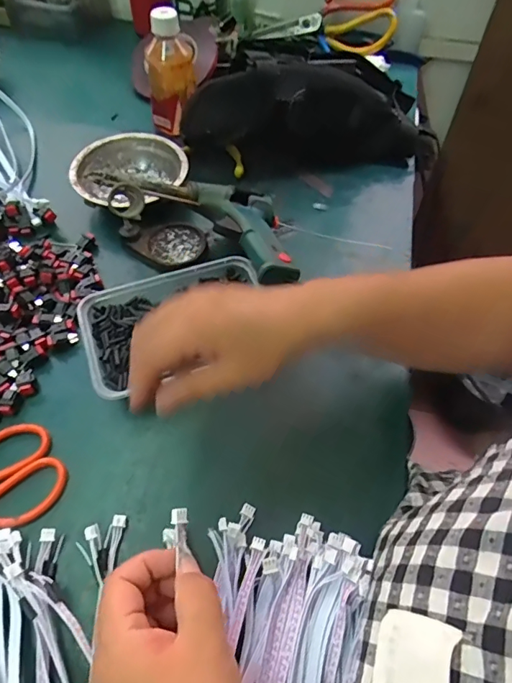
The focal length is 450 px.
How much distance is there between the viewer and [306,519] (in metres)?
0.328

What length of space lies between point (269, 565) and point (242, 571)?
0.024 m

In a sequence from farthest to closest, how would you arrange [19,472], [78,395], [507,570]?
1. [78,395]
2. [19,472]
3. [507,570]

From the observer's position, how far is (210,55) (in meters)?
0.618

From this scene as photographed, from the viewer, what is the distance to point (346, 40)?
62.8 centimetres

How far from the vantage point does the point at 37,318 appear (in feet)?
1.385

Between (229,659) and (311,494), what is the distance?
14.3cm

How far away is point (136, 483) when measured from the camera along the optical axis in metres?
0.351

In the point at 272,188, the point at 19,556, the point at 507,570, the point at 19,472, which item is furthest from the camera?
the point at 272,188

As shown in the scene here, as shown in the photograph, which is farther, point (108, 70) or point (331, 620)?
point (108, 70)

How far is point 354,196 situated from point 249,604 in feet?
1.392

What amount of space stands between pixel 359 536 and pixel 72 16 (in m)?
0.857

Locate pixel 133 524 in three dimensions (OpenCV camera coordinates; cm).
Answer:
(-9.1, 13.5, 33.5)

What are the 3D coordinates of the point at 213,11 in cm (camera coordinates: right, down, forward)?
(-6.2, -48.3, 66.3)

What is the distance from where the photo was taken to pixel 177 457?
1.176 ft

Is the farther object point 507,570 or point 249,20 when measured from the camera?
point 249,20

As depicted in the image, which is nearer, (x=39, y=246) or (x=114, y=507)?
(x=114, y=507)

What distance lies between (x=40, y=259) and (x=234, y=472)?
29.5cm

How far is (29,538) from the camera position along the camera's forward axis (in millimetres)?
323

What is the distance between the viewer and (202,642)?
0.223 meters

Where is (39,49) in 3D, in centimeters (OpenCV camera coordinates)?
(-35.7, -48.3, 74.9)

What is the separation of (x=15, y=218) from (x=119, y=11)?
47.5 cm

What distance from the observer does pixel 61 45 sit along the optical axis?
2.483ft
